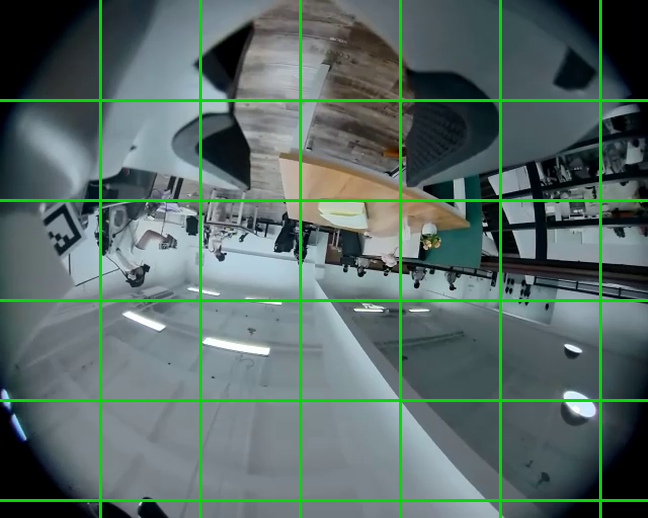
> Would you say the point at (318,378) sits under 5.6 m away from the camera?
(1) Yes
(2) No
(1)
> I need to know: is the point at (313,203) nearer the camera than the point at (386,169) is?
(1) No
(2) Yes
(2)
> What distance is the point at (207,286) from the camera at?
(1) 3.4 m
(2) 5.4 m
(2)
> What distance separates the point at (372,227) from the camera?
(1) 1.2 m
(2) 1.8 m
(1)
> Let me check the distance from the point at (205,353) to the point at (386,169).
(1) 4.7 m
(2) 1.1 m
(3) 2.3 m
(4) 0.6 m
(1)
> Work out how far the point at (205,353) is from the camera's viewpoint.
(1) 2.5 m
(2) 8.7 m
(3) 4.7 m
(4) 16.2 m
(1)
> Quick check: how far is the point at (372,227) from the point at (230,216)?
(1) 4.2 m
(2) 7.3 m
(1)
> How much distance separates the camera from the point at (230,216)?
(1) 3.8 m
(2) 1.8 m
(1)
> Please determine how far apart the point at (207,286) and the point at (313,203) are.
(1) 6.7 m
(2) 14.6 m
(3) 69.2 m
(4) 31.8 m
(1)
